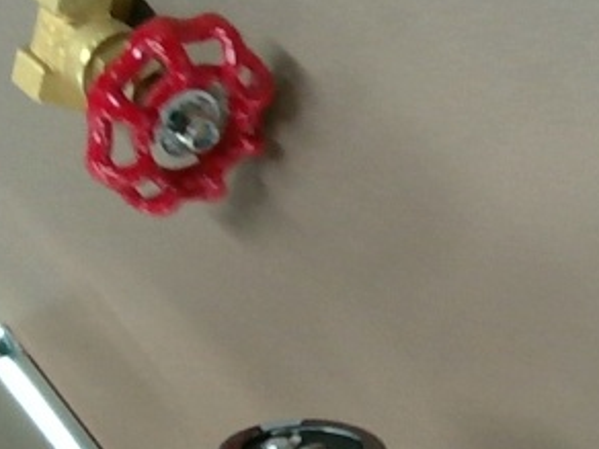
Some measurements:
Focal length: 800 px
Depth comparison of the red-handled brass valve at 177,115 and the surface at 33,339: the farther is the surface at 33,339.
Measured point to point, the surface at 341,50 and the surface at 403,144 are 3 cm apart.
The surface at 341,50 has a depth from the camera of 21 cm.
